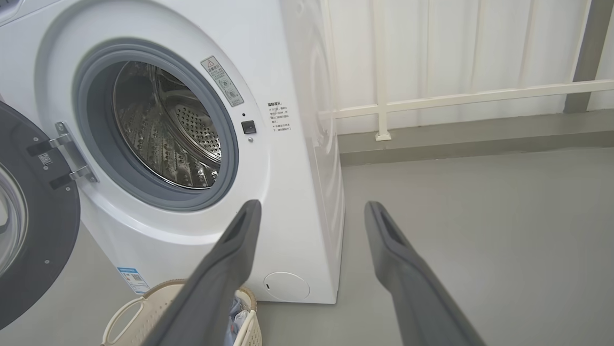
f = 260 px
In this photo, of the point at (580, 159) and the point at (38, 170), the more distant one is the point at (580, 159).
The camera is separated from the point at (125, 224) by 56.5 cm.
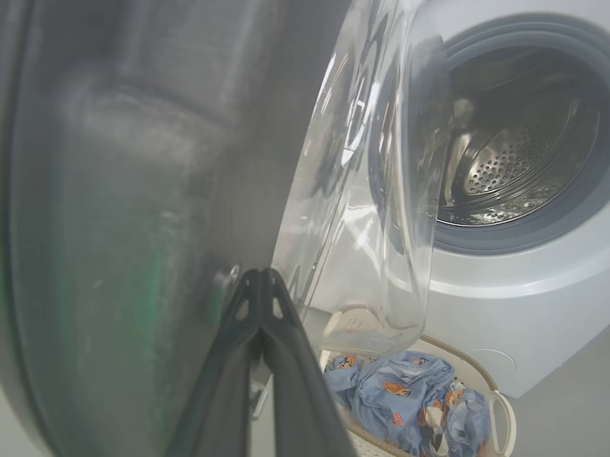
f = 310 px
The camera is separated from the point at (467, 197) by 50.4 cm.
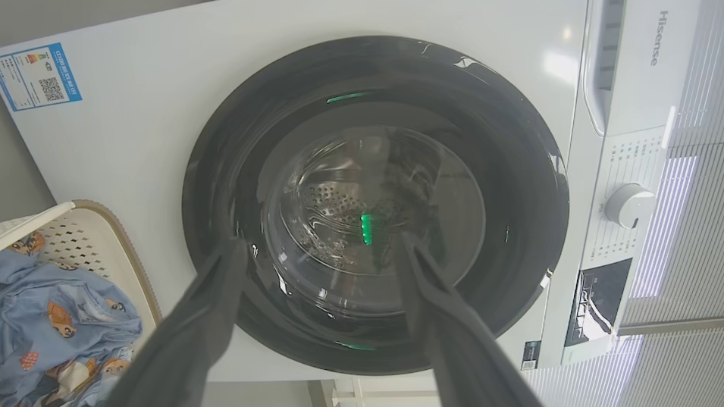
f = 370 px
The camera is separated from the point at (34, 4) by 45.8 cm.
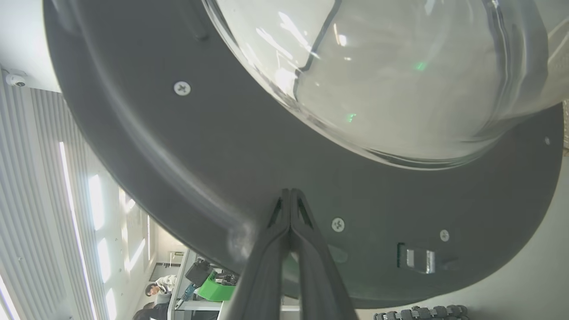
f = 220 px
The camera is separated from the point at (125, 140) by 8.8 cm.
